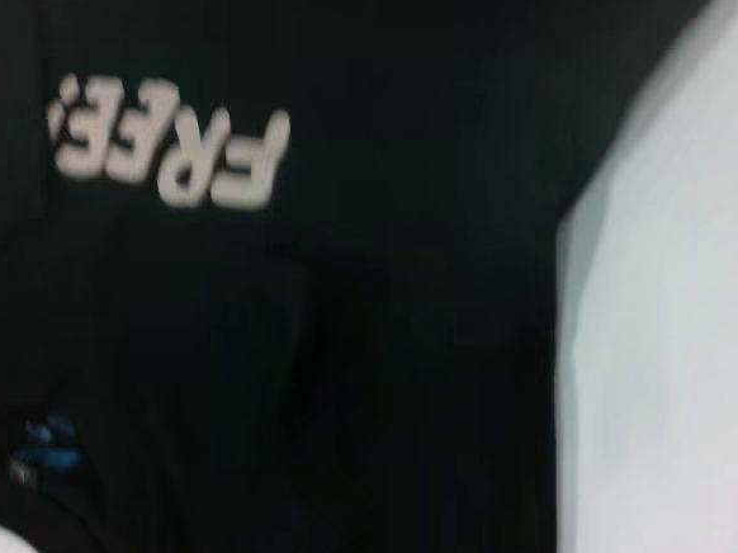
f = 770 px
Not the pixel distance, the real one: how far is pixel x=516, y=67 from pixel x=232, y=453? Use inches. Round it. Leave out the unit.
8
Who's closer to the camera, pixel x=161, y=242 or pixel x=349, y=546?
pixel x=349, y=546
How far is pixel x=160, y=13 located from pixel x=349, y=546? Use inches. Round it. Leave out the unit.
12
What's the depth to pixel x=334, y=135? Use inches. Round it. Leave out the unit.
14
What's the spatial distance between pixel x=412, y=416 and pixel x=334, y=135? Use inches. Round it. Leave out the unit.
5
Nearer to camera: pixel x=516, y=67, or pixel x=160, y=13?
pixel x=516, y=67
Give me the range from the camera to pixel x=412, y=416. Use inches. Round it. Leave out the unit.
11
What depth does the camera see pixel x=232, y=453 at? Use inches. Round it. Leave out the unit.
13
